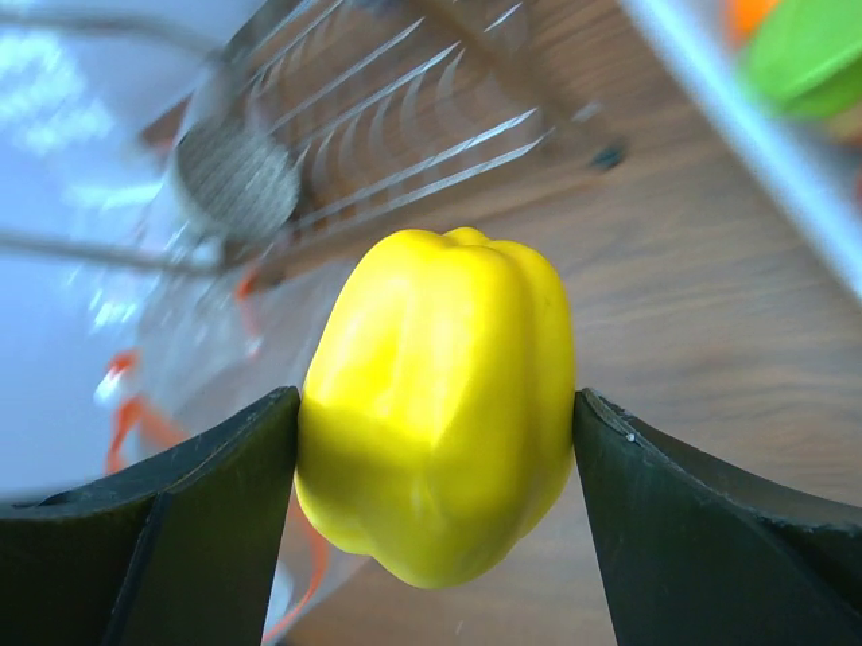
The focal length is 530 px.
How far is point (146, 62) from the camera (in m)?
0.616
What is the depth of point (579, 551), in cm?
37.9
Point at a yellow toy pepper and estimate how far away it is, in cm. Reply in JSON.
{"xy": [438, 397], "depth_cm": 11.4}
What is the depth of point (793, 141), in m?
0.222
